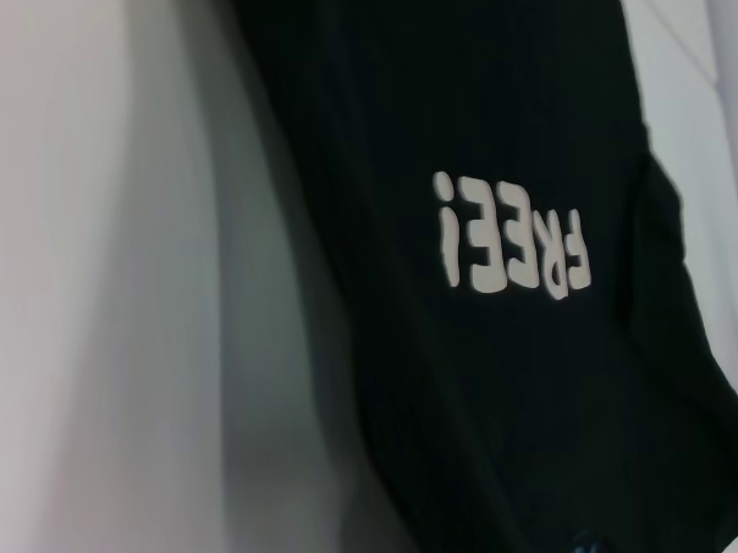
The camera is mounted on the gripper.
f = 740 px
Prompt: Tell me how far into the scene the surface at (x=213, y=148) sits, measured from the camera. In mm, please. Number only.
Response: 221

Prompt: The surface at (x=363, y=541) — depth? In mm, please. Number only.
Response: 249

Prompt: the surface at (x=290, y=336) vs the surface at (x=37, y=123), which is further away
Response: surface at (x=290, y=336)

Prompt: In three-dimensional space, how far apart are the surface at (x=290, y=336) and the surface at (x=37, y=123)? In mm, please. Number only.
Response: 96

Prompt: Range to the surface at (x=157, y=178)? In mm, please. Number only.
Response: 202

